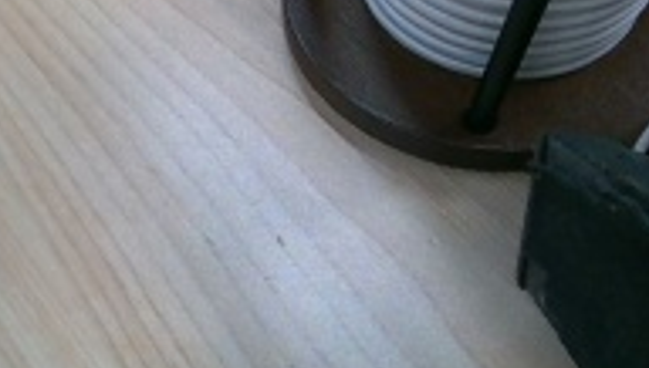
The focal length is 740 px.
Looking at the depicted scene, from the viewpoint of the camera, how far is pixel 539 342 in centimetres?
17.9

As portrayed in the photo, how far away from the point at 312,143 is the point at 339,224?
24mm

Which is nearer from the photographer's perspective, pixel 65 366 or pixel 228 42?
pixel 65 366

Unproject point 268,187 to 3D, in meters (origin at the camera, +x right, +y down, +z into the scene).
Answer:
(-0.015, 0.001, 0.192)

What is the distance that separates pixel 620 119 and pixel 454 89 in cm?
3.9

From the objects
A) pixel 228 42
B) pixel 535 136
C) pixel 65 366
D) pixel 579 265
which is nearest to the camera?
pixel 579 265

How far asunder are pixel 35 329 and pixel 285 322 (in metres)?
0.060

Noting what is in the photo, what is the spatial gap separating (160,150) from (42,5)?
0.067 meters

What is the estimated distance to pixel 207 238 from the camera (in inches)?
7.28

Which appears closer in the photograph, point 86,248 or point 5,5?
point 86,248

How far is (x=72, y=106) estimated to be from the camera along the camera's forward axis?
200mm

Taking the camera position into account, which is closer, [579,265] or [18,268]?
[579,265]

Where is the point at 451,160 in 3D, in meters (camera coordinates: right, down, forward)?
(0.031, -0.006, 0.194)

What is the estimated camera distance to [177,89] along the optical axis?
0.671 ft

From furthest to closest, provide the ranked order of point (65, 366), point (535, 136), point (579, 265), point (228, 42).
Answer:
point (228, 42) → point (535, 136) → point (65, 366) → point (579, 265)

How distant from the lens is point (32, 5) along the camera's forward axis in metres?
0.216

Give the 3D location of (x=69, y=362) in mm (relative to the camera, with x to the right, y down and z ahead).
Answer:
(-60, 42, 169)

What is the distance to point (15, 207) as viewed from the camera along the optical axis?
185mm

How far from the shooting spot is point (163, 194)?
0.622ft

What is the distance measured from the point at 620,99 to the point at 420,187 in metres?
0.052

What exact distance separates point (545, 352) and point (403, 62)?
78mm

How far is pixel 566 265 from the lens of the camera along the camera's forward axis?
9.3 centimetres

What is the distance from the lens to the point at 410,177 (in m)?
0.196
